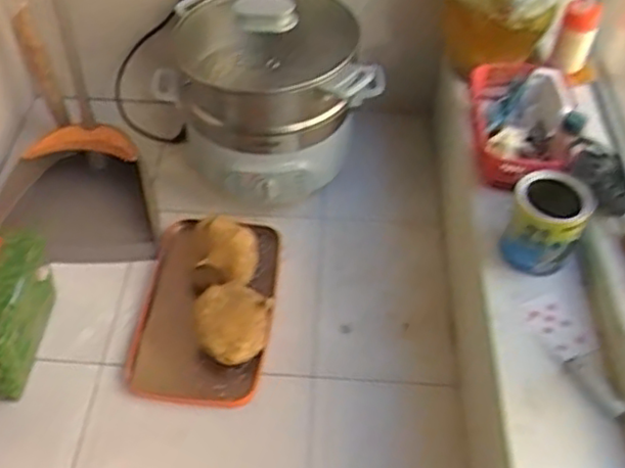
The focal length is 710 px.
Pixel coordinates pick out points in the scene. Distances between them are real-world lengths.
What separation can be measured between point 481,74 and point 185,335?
1.945ft

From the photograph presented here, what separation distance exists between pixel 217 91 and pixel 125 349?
399 mm

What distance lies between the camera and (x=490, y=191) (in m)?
0.981

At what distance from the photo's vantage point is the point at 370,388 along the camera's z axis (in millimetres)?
963

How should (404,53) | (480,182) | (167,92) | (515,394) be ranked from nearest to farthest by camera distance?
(515,394)
(480,182)
(167,92)
(404,53)

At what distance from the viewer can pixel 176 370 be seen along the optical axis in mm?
995

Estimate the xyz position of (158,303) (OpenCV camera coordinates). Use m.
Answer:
(-0.232, 0.105, 1.050)

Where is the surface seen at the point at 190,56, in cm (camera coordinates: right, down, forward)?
(-20.3, -29.6, 116.7)

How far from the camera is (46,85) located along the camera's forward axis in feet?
3.941

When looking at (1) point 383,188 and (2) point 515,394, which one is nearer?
(2) point 515,394

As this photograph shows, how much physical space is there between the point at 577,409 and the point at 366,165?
0.546 metres

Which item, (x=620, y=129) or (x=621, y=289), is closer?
(x=621, y=289)

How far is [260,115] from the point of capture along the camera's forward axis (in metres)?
1.020

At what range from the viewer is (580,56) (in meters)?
1.129

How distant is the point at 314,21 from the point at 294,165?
0.230 m

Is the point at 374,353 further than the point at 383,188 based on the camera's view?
No

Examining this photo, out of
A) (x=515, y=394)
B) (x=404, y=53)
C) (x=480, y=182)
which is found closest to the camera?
(x=515, y=394)

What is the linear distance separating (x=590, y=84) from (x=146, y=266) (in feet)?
2.448

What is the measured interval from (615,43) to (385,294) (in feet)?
1.738

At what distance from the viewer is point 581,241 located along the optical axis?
33.78 inches

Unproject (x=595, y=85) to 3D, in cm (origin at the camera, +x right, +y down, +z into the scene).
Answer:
(43.6, -22.9, 111.1)

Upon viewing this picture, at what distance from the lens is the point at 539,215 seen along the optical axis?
83.2cm

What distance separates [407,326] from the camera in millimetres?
1045
